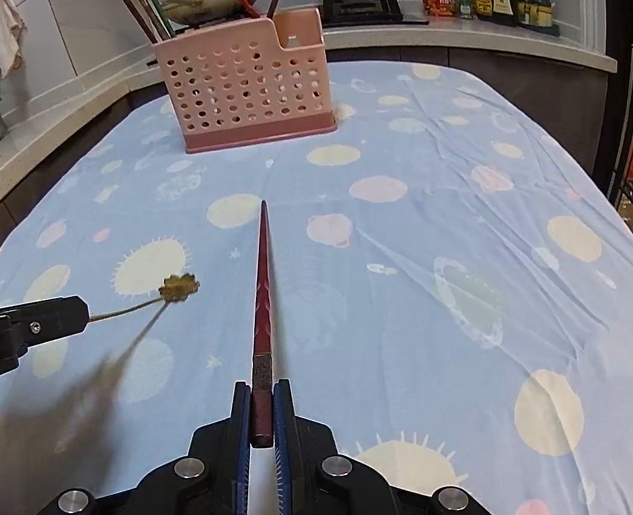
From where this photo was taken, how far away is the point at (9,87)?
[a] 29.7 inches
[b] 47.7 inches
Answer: a
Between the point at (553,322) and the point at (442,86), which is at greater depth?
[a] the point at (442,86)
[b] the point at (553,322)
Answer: a
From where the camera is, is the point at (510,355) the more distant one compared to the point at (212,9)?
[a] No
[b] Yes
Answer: a
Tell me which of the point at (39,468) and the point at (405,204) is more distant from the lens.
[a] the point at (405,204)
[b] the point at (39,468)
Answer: a
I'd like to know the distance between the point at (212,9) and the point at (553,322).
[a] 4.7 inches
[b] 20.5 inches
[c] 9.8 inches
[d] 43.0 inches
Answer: d
